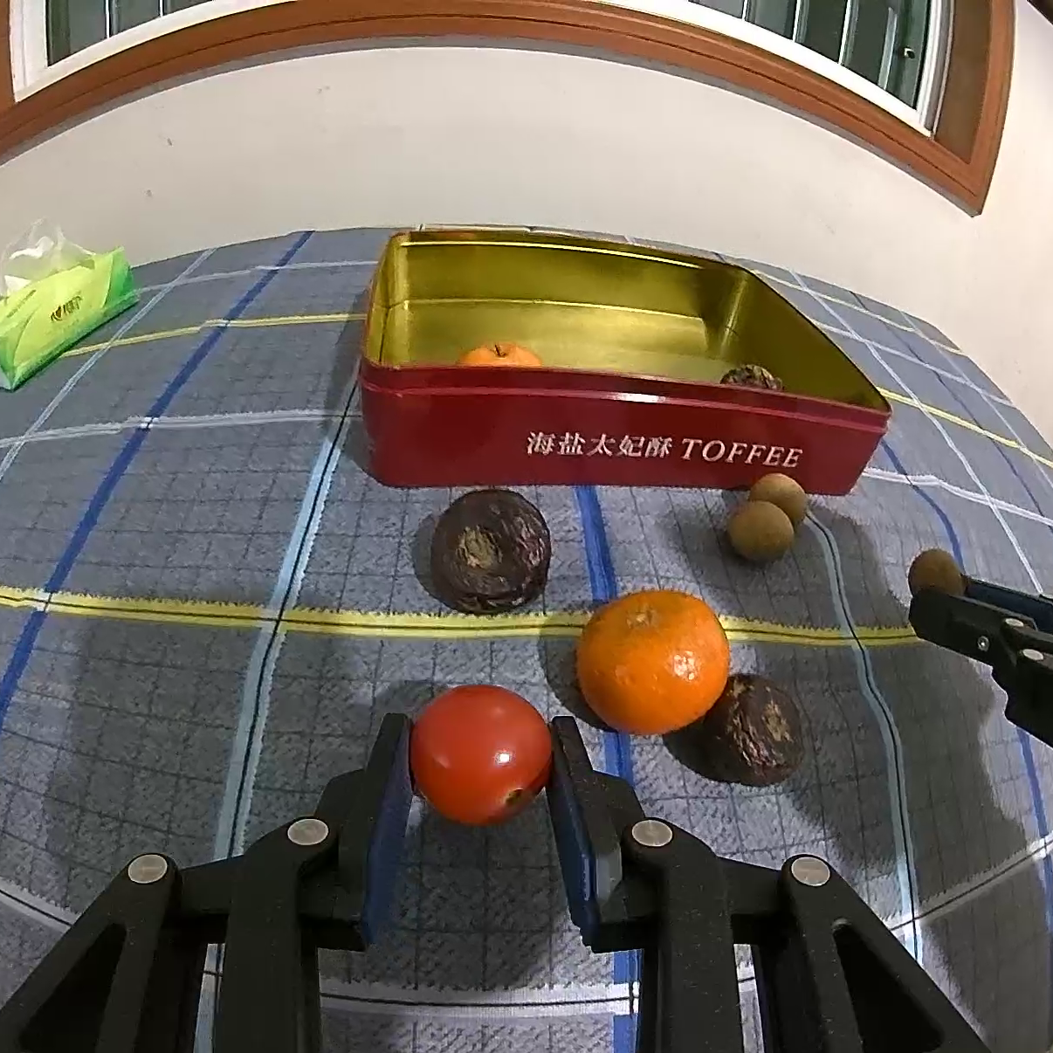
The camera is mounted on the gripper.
A gripper sweeps horizontally across the image from the right edge to the left edge. Which does it pass first, the mandarin at (x=656, y=652) or the red tomato at (x=481, y=746)? Answer in JSON. Answer: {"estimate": "the mandarin"}
In 'from the camera, the red tomato at (x=481, y=746) is on the ___ of the mandarin at (x=656, y=652)', which option is correct, right or left? Answer in JSON. Answer: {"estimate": "left"}
